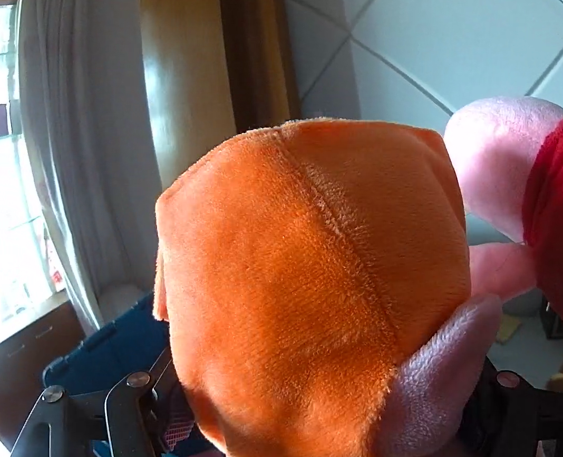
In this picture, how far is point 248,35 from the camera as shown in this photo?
69.1 centimetres

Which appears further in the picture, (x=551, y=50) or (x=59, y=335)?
(x=59, y=335)

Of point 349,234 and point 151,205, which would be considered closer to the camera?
point 349,234

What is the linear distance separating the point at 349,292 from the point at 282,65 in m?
0.723

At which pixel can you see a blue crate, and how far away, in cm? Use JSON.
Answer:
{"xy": [119, 350], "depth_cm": 40.0}

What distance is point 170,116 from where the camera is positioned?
817 millimetres

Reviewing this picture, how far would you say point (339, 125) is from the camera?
0.305 feet

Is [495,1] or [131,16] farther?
[131,16]

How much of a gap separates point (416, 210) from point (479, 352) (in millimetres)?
41

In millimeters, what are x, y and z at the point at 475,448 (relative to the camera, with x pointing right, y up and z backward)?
(47, -57, -58)

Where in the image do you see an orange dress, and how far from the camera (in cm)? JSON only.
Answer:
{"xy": [309, 266], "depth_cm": 7.7}

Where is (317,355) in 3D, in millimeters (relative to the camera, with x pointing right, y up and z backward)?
(8, -29, -71)

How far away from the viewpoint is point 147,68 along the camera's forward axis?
2.646 ft

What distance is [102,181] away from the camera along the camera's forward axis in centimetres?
130.7

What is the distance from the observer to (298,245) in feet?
0.261

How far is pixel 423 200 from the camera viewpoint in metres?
0.080

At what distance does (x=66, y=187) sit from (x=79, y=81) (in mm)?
490

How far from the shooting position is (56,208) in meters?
1.004

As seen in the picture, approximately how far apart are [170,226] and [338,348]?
6.5 cm
